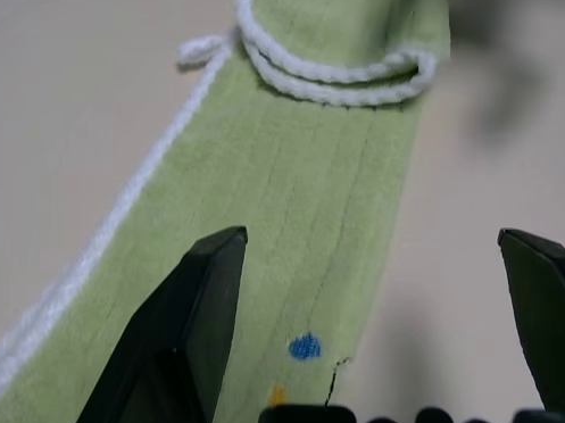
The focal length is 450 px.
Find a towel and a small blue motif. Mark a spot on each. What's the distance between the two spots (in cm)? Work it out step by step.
Towel: pixel (320, 182), depth ≈ 21.6 cm
Small blue motif: pixel (304, 347), depth ≈ 17.5 cm
Offset across the image ≈ 6.6 cm
Depth offset = 21.6 - 17.5 = 4.1 cm
Total distance = √(offset across the image² + depth offset²) = √(6.6² + 4.1²) = 7.8 cm
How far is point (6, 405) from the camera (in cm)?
16.1
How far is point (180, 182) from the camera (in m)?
0.211
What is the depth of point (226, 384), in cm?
16.3
